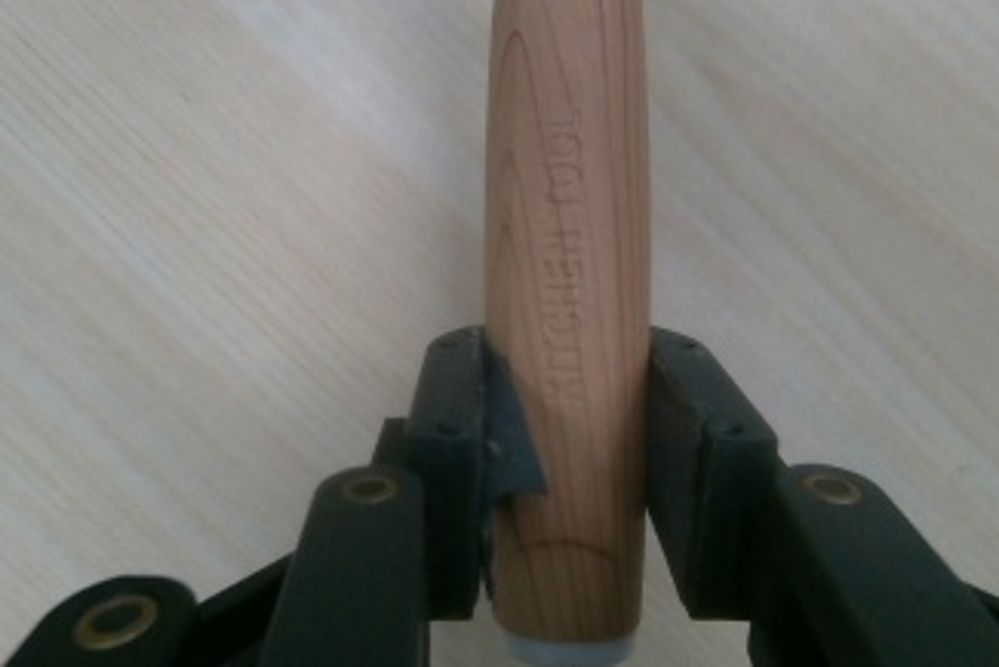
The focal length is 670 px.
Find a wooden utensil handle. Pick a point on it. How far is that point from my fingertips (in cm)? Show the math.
Where the fingertips would meet: at (549, 386), depth ≈ 11.2 cm
Wooden utensil handle: at (564, 198), depth ≈ 8.6 cm
Ahead = object depth − fingertip depth = 8.6 − 11.2 = -2.6 cm
Right of the fingertips ≈ 0.0 cm
Down from the fingertips ≈ -2.6 cm
Straight-line distance = √(ahead² + right² + down²) = √((-2.6)² + 0.0² + (-2.6)²) = 3.7 cm
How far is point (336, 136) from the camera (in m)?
0.142
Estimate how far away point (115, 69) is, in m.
0.141
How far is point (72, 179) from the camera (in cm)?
13.8
